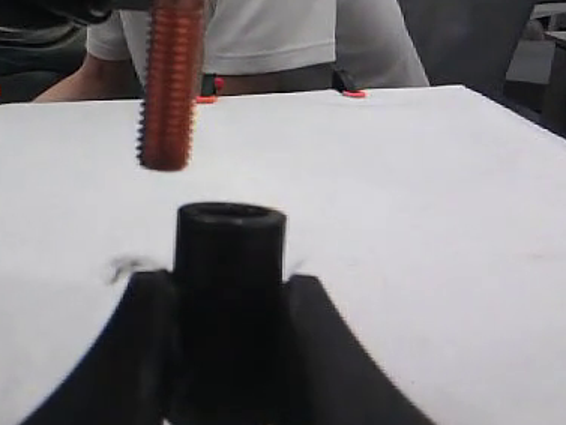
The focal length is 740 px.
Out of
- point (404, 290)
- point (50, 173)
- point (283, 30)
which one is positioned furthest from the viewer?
point (283, 30)

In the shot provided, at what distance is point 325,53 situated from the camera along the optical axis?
0.73 metres

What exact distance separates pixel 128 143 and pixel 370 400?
0.49m

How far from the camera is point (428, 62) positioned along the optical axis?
103.5cm

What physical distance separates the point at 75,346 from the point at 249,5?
45.0cm

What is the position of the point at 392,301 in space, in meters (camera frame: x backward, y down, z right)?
(-0.379, 0.043, 0.054)

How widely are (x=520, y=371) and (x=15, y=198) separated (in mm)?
302

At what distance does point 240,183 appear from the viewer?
1.636ft

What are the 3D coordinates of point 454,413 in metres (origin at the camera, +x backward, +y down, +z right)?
(-0.308, 0.078, 0.067)

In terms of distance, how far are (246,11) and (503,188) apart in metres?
0.31

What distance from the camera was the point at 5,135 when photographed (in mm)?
550

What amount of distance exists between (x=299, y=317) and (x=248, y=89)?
25.01 inches

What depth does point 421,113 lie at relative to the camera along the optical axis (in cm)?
66.9

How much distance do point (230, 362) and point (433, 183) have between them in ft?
1.41

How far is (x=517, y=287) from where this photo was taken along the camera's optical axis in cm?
40.1

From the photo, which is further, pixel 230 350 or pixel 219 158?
pixel 219 158

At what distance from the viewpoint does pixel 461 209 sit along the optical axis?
1.595 feet

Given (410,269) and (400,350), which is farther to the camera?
(410,269)

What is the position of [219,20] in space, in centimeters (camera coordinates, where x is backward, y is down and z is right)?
(-69.3, -18.6, -6.0)

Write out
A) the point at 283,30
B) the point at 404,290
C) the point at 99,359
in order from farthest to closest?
the point at 283,30 → the point at 404,290 → the point at 99,359

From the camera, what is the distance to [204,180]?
0.50 metres

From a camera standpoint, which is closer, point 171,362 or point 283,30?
point 171,362

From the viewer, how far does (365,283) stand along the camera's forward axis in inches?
15.50
